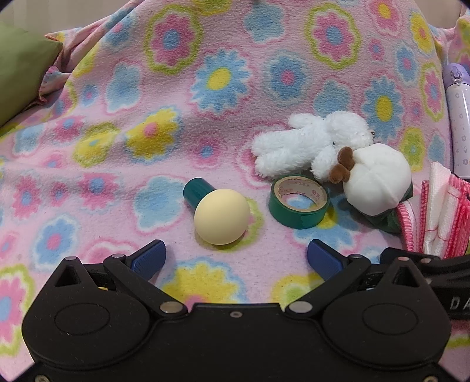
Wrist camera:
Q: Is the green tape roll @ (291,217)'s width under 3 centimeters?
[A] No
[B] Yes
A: A
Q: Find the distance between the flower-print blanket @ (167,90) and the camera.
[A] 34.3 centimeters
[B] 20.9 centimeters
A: B
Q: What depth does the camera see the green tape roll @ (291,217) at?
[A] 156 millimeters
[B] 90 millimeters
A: A
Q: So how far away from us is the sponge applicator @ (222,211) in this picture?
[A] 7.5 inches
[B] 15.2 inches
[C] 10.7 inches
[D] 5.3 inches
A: D
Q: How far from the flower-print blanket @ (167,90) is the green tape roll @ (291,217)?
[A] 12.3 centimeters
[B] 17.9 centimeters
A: B
